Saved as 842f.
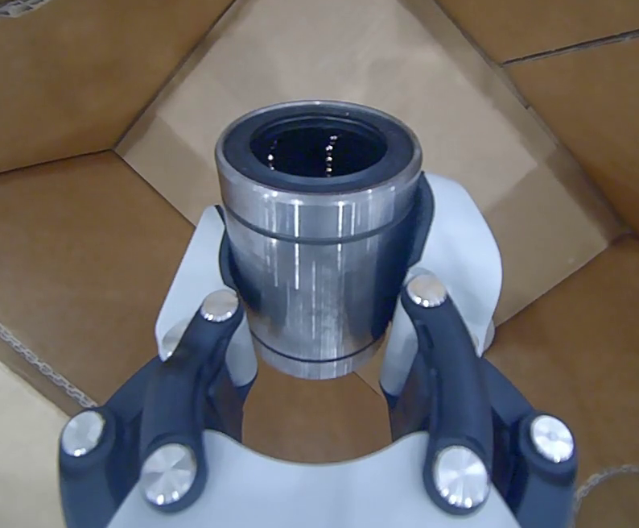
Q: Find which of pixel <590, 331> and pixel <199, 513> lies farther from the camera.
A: pixel <590, 331>
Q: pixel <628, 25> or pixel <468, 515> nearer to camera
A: pixel <468, 515>
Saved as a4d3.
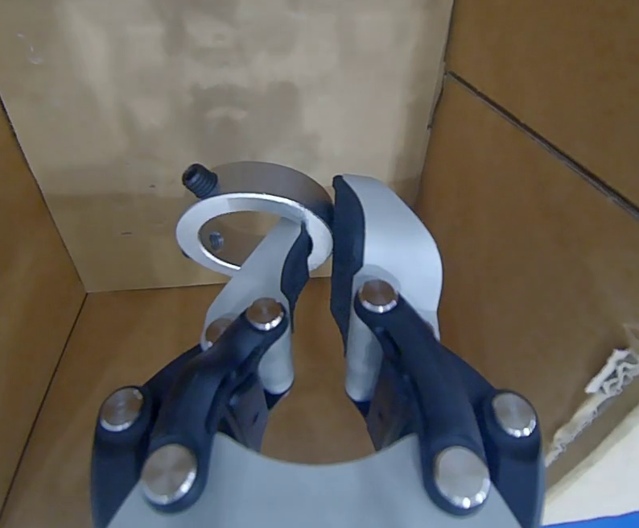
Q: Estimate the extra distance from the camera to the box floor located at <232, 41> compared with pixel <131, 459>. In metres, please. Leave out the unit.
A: 0.095
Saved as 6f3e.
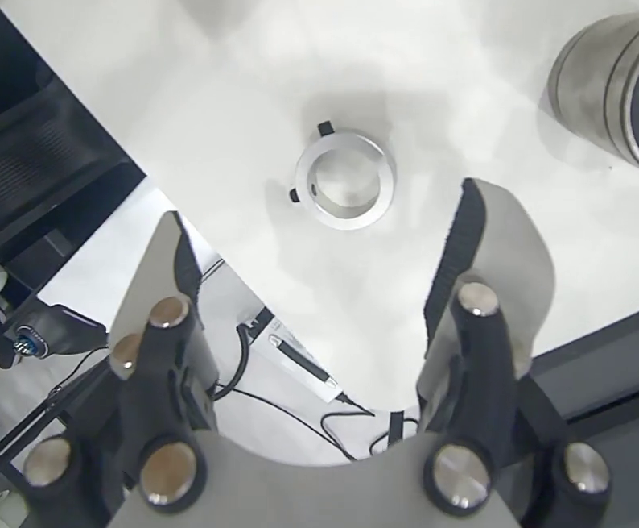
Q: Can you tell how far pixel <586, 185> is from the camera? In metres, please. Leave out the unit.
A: 0.171
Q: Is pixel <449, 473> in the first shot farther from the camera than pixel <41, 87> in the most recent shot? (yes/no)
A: no
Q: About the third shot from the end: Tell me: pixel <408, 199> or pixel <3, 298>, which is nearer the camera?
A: pixel <408, 199>
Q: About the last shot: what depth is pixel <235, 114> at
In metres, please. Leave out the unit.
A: 0.196
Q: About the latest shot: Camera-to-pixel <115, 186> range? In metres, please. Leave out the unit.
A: 0.601
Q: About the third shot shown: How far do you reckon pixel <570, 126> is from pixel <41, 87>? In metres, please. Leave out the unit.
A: 0.771
